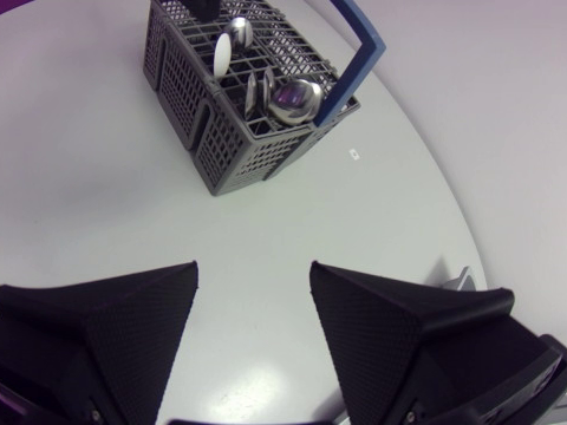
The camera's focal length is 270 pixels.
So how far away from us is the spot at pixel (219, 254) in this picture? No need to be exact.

The depth is 0.26 metres.

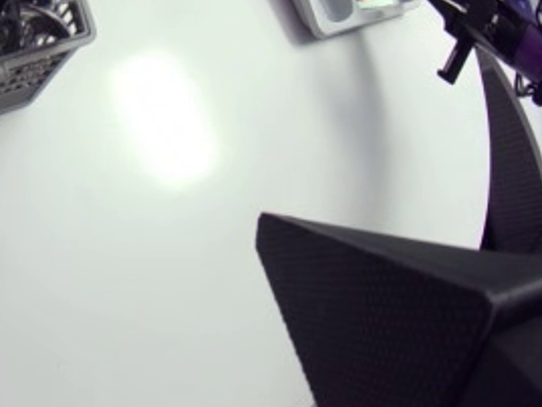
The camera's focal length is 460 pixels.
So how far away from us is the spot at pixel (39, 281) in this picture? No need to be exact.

The depth is 0.27 metres.

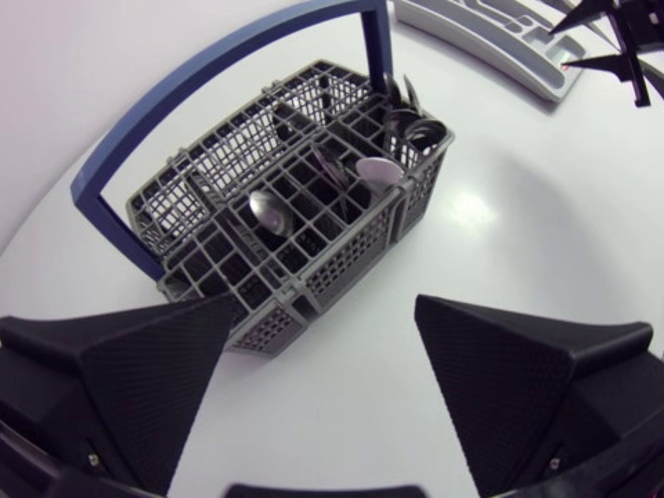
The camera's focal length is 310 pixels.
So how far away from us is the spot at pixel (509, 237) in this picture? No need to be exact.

The depth is 0.29 metres.

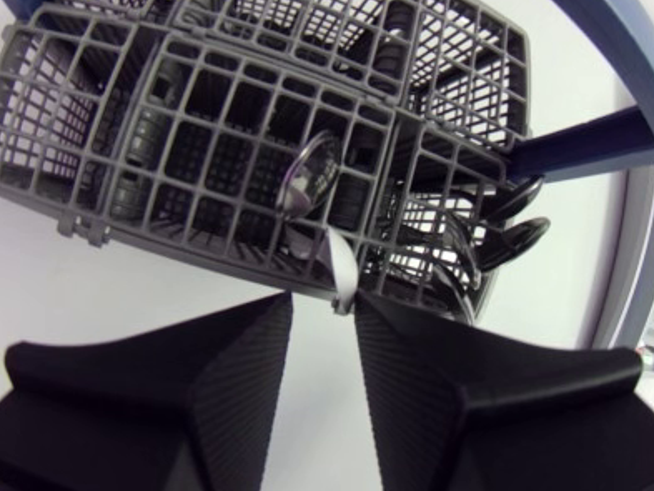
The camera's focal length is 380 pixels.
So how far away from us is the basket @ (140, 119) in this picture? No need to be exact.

The depth is 0.11 metres.

